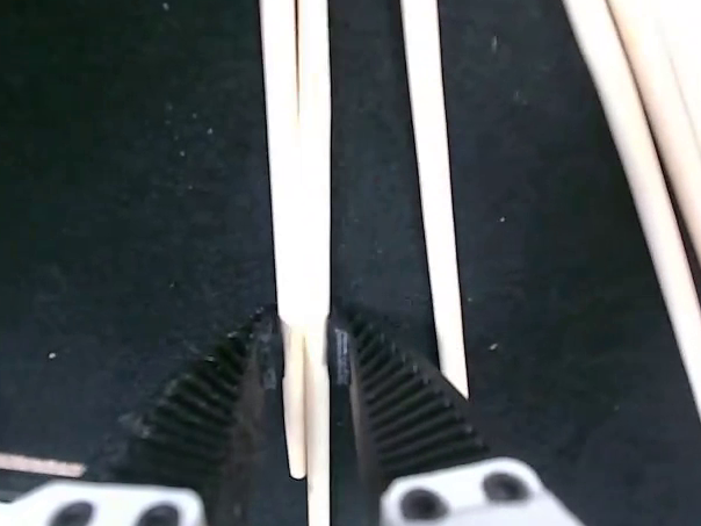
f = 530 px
Prompt: How far is the surface at (456, 406) from the surface at (613, 253)?
(A) 2 cm
(B) 11 cm
(C) 1 cm
(D) 5 cm
Response: (D)

Prompt: Let me know the depth of the surface at (624, 470).
(A) 14 cm
(B) 7 cm
Response: (A)

Prompt: Find the distance between the surface at (84, 249) and the camera.
(A) 4 cm
(B) 12 cm
(C) 7 cm
Response: (B)

Prompt: How far is the surface at (93, 185) from me, looking through this camera?
(A) 11 cm
(B) 19 cm
Response: (A)

Prompt: How far is the surface at (286, 92) from me, looking through this camera?
(A) 40 cm
(B) 10 cm
(C) 20 cm
(D) 77 cm
Response: (B)

